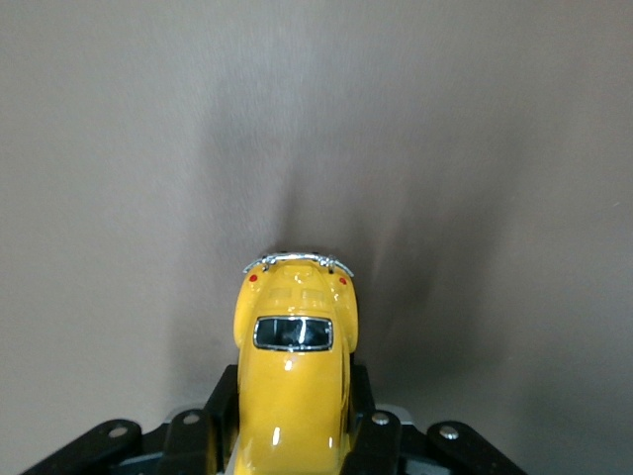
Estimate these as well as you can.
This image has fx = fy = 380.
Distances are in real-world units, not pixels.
Going straight from the spot at (317, 36) to the spot at (7, 205) covers 14 cm.
From the look of it, the spot at (317, 36) is 14 cm from the camera.
Looking through the camera, the spot at (196, 148) is about 15 cm away.
Of the spot at (329, 443) and the spot at (572, 358), the camera is farther from the spot at (572, 358).
The spot at (233, 209) sits 15 cm from the camera.
The real-world distance between the spot at (572, 358) and the spot at (329, 443) is approximately 12 cm.
